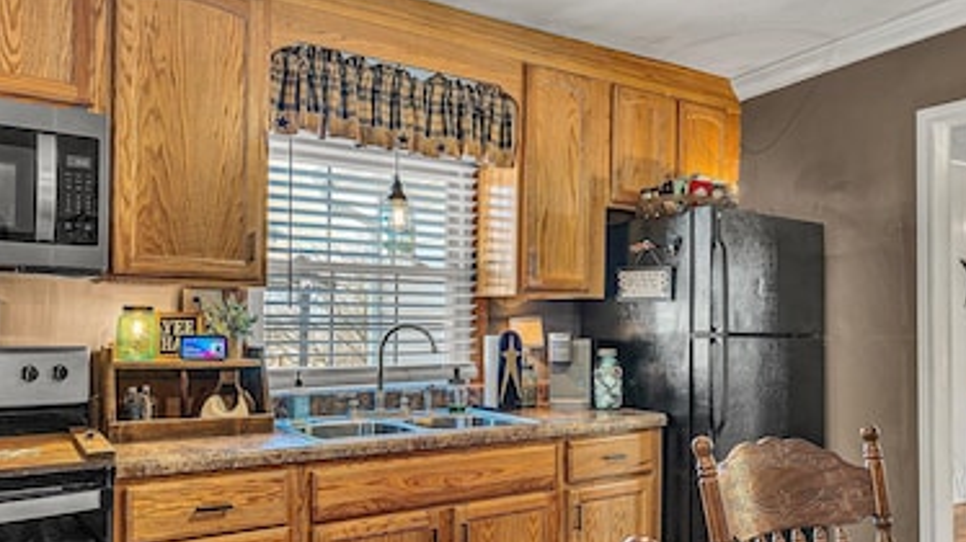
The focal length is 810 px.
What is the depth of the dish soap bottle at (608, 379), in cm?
336.7
